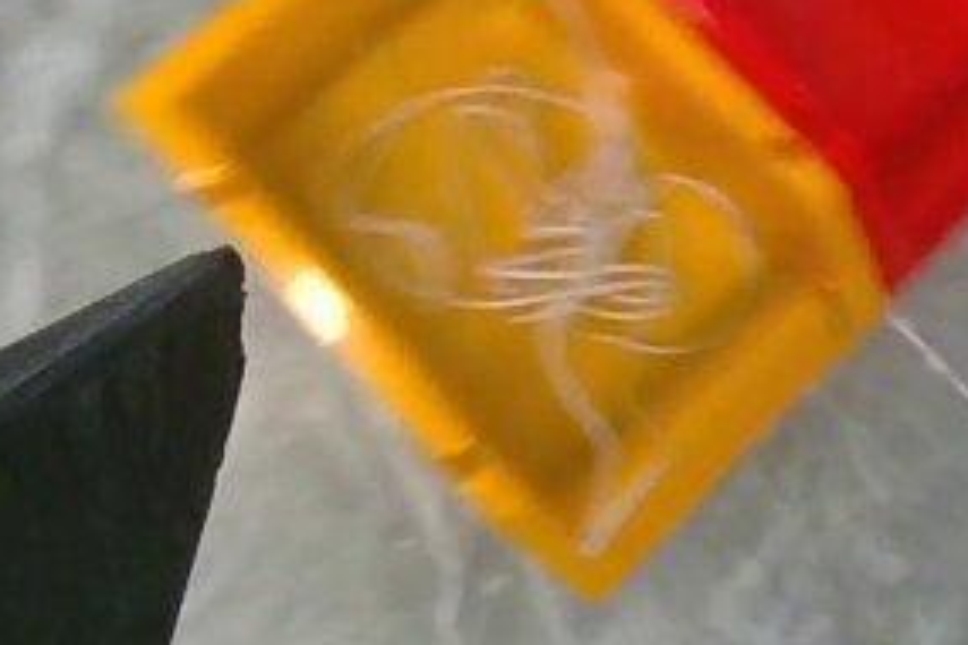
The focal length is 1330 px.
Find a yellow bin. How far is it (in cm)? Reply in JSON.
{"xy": [497, 178], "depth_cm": 40.7}
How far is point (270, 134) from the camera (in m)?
0.40
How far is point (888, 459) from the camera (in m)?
0.41
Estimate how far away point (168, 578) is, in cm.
12.8
